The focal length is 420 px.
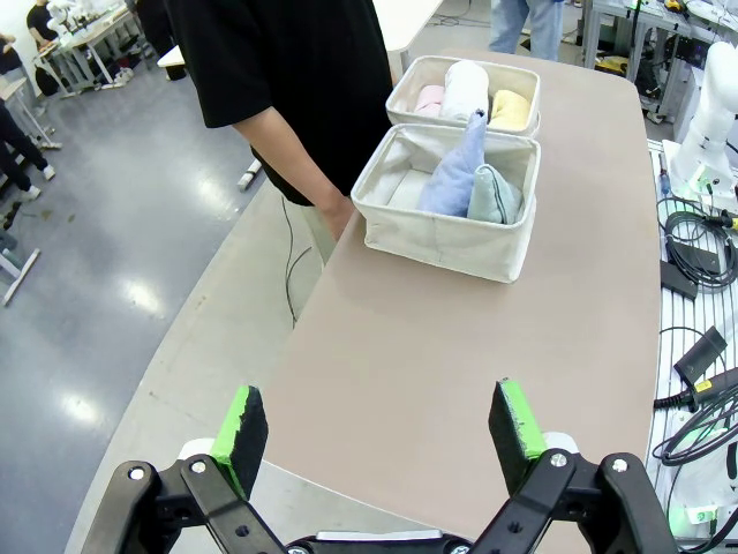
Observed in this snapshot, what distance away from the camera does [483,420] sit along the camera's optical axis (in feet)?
1.833

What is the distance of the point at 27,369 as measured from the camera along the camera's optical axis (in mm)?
1806

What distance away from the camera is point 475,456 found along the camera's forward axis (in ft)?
1.754

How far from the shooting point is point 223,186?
7.367 ft

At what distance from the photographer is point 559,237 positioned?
0.699 meters

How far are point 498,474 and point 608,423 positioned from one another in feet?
0.598

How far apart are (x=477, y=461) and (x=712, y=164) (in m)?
0.946

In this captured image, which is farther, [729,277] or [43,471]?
[43,471]

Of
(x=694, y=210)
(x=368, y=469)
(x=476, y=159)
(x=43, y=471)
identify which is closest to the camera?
(x=368, y=469)

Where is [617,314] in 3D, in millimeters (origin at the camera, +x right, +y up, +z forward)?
(410, -54, 603)

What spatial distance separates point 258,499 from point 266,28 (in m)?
1.438

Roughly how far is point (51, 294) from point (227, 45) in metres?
2.361

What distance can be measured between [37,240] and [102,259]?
92.1cm

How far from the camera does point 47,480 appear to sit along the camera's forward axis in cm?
144.6

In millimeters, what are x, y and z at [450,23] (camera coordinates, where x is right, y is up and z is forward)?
(716, 2249, 3120)

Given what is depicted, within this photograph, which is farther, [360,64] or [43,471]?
[43,471]

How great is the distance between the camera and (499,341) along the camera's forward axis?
0.618m

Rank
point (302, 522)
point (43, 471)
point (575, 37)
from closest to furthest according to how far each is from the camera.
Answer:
point (302, 522) → point (43, 471) → point (575, 37)

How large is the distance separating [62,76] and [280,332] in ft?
15.509

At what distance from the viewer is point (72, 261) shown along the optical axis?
2180 millimetres

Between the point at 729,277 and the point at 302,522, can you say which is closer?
the point at 729,277

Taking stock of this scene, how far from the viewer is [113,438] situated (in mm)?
1535

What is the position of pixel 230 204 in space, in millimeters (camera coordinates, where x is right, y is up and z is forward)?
(-747, 415, 2152)
